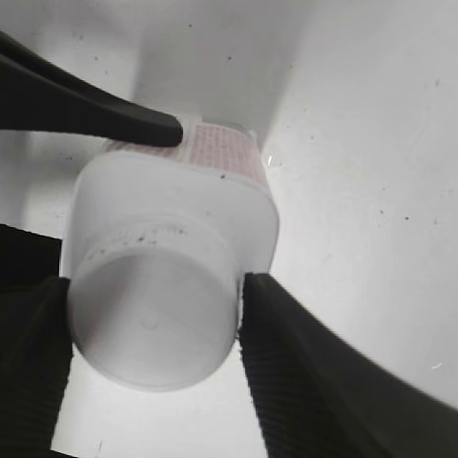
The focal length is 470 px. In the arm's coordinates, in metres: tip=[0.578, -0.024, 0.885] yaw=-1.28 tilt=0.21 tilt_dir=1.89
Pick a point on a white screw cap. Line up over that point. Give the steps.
White screw cap: pixel (153, 320)
Going straight down, the gripper lands at: (158, 309)
Gap right in the picture ≈ 0.002 m
Gap up in the picture ≈ 0.010 m (as if seen from straight overhead; perspective puts the point's pixel below the landing spot)
Picture right, in the arm's axes = (cos(yaw), sin(yaw)) = (cos(-1.28), sin(-1.28)) = (0.287, -0.958)
Picture up, in the arm's axes = (-sin(yaw), cos(yaw)) = (0.958, 0.287)
Move = gap right · picture right + gap up · picture up = 0.002 · (0.287, -0.958) + 0.010 · (0.958, 0.287) = (0.010, 0.001) m
Goal = tip + move = (0.578, -0.024) + (0.010, 0.001) = (0.588, -0.023) m
Distance to move = √(0.010² + 0.001²) = 0.010 m
Lined up before moving (within 0.02 m)? 0.010 < 0.02, so yes
